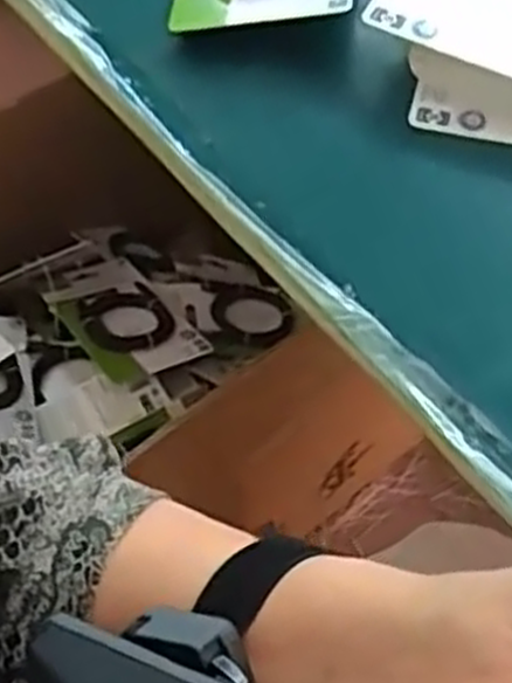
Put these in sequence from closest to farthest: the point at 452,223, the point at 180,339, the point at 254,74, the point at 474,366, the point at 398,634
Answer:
the point at 398,634, the point at 474,366, the point at 452,223, the point at 254,74, the point at 180,339

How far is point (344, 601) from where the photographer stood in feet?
0.834

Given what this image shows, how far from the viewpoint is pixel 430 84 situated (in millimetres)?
494

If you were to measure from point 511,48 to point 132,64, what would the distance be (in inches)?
8.04

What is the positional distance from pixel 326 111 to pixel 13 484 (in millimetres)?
286

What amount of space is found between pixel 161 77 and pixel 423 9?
0.146 metres

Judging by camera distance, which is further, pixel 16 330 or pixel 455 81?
pixel 16 330

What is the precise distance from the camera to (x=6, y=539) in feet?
0.967

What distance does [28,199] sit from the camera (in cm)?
98.9

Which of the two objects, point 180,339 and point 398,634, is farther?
point 180,339

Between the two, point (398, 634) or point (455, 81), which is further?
point (455, 81)

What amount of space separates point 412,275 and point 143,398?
0.440m

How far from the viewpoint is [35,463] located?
0.312 meters

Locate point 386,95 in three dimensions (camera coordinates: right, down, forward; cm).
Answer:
(7.1, -12.9, 49.9)

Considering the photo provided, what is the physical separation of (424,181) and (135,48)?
0.178m

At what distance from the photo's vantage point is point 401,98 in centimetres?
49.8

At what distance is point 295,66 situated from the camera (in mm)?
512

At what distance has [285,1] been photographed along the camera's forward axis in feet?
1.706

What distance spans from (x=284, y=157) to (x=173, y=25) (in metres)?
0.097

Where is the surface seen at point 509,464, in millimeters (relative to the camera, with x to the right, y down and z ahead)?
(111, 54, 385)

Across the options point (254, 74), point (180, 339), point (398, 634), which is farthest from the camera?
point (180, 339)

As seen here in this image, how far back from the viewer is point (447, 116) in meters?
0.489

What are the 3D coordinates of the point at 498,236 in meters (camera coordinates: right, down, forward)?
(0.122, -0.052, 0.454)
